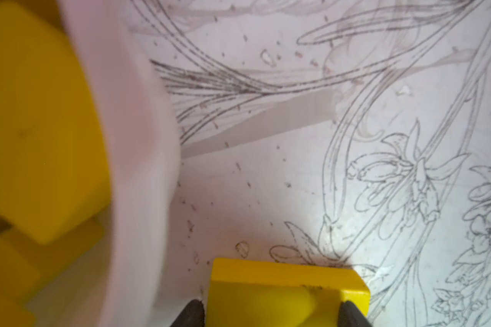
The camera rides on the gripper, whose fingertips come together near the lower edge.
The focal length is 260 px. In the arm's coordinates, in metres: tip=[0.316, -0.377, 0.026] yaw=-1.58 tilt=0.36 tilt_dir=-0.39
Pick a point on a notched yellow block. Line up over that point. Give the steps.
Notched yellow block: pixel (268, 283)
Going straight down, the gripper lands at: (273, 315)
Gap right in the image ~ -0.002 m
Gap up in the image ~ 0.013 m
Image right, in the arm's axes = (cos(yaw), sin(yaw)) = (cos(-1.58), sin(-1.58)) = (-0.009, -1.000)
Image up, in the arm's axes = (-sin(yaw), cos(yaw)) = (1.000, -0.009)
Move = gap right * image right + gap up * image up = -0.002 * (-0.009, -1.000) + 0.013 * (1.000, -0.009) = (0.013, 0.002) m
Goal = tip + move = (0.316, -0.377) + (0.013, 0.002) = (0.329, -0.375) m
Length of the move = sqrt(0.013**2 + 0.002**2) = 0.013 m
Lined up before moving (within 0.02 m)? 0.013 < 0.02, so yes
